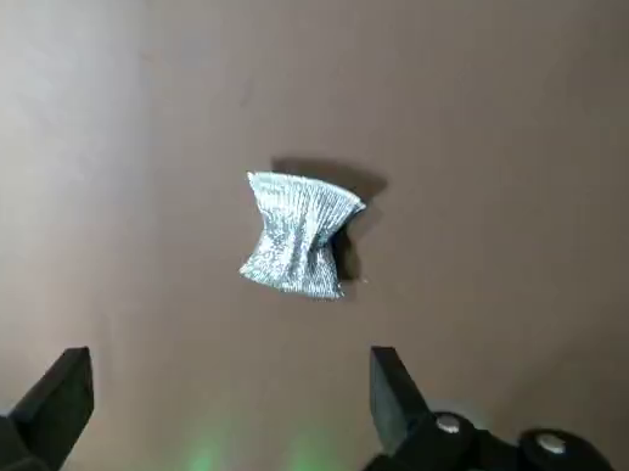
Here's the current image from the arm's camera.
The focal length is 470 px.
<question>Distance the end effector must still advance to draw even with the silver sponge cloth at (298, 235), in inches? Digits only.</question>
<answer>7.8</answer>
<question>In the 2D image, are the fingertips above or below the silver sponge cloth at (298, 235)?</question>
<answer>below</answer>
